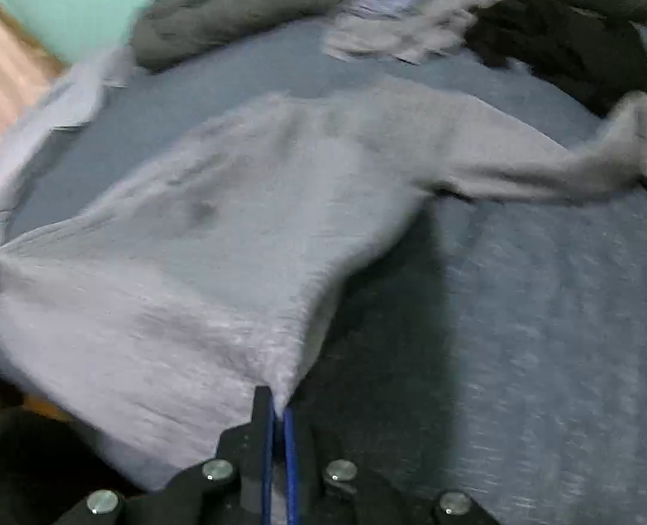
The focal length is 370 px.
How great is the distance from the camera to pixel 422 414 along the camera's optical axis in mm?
268

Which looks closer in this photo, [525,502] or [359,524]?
[359,524]

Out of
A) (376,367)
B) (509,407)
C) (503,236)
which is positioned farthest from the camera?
(503,236)

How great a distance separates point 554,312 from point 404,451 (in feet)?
0.591

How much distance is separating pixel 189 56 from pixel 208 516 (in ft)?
4.242

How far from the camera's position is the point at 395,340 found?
31.7 cm

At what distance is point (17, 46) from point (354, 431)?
235.7 cm

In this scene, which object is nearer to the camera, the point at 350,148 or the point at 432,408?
the point at 432,408

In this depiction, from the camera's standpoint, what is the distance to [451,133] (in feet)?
1.457

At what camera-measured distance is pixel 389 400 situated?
284 millimetres

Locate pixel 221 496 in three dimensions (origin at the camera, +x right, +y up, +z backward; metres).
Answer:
(-0.022, -0.052, -0.067)

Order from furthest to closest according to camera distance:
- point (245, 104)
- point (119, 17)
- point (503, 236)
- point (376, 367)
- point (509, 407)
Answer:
point (119, 17) → point (245, 104) → point (503, 236) → point (376, 367) → point (509, 407)

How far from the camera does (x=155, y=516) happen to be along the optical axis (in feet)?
0.178

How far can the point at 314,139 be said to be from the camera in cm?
52.0

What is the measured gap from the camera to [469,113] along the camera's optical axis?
452mm

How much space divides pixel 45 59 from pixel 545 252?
95.38 inches

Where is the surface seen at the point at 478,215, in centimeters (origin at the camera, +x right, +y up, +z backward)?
(17.1, 5.4, -37.6)

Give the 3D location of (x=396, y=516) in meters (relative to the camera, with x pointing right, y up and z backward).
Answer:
(0.016, -0.049, -0.059)

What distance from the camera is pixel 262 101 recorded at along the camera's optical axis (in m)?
0.634

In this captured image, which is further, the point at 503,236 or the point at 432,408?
the point at 503,236

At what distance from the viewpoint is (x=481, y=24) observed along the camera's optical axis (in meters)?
0.530
